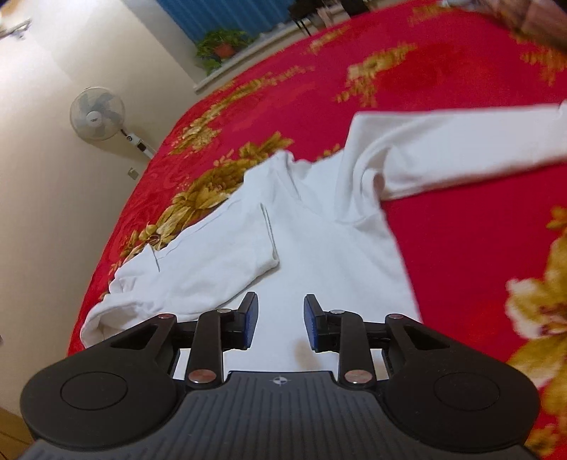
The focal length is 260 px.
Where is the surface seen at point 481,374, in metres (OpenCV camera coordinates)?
(0.052, 0.036, 0.048)

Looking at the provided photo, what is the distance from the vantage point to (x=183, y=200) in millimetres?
534

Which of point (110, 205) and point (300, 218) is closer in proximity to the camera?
point (300, 218)

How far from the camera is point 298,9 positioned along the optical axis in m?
1.312

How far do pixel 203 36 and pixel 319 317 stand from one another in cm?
255.9

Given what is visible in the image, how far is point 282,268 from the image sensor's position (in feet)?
0.850

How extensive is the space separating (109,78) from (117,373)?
2.241 m

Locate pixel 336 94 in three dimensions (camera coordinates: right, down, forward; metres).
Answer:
(0.110, -0.287, 0.469)

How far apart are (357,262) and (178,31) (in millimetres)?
2477

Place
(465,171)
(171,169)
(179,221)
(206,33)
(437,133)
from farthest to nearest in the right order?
(206,33) > (171,169) > (179,221) > (437,133) > (465,171)

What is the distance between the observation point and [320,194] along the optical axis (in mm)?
294

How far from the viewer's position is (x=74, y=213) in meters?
1.311

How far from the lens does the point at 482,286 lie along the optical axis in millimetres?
154

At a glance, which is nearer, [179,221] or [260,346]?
[260,346]

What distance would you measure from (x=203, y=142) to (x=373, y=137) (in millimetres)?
579

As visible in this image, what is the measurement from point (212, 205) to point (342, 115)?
0.267 m

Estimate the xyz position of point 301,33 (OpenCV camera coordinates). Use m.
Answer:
(0.134, -1.338, 1.359)

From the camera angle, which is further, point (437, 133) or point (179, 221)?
point (179, 221)

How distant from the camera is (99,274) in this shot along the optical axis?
0.596 meters

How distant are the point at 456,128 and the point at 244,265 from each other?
0.972 feet

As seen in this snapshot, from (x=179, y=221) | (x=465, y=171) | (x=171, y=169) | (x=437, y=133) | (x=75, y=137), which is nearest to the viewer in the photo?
(x=465, y=171)

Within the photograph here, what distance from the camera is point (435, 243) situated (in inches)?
7.74

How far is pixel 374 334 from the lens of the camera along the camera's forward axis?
0.087 metres
